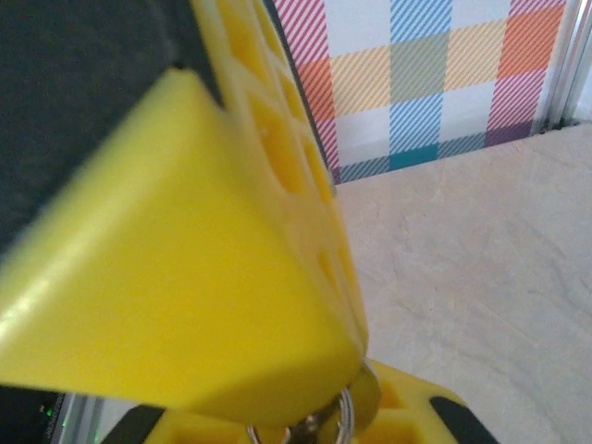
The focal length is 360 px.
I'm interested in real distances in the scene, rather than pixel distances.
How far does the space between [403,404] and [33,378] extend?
0.190 ft

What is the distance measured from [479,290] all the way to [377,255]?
110 millimetres

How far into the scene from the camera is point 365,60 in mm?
503

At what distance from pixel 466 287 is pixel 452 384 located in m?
0.107

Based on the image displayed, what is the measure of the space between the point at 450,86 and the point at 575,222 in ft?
0.877

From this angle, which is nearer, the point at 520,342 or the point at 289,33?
the point at 520,342

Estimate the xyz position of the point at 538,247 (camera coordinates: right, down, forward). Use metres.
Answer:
(0.265, 0.026, 0.387)

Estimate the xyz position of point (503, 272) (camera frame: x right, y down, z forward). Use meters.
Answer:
(0.217, 0.050, 0.370)

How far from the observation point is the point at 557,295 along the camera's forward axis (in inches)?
13.35

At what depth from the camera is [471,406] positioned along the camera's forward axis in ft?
0.913

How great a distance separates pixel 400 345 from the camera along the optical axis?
1.074 feet

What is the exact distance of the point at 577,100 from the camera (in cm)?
57.5

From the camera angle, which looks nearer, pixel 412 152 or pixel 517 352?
pixel 517 352

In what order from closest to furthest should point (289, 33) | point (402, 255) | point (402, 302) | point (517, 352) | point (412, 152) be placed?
point (517, 352)
point (402, 302)
point (402, 255)
point (289, 33)
point (412, 152)

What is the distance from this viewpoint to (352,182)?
536 millimetres

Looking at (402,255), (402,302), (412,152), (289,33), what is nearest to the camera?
(402,302)

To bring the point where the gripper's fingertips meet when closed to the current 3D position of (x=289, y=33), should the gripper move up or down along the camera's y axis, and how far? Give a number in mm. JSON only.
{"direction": "up", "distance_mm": 278}

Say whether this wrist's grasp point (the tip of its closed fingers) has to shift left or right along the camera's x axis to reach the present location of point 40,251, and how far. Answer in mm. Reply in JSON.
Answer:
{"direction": "left", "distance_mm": 22}

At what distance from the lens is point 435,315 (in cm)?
34.5

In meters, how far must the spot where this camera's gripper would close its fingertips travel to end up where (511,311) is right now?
0.319

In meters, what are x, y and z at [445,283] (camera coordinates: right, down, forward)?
(0.158, 0.062, 0.372)

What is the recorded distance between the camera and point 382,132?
578 mm

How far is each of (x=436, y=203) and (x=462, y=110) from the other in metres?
0.213

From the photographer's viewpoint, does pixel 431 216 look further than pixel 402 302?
Yes

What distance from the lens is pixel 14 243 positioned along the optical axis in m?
0.029

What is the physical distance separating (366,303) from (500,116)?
447mm

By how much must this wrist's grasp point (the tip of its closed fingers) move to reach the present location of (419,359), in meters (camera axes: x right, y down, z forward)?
(0.110, 0.083, 0.222)
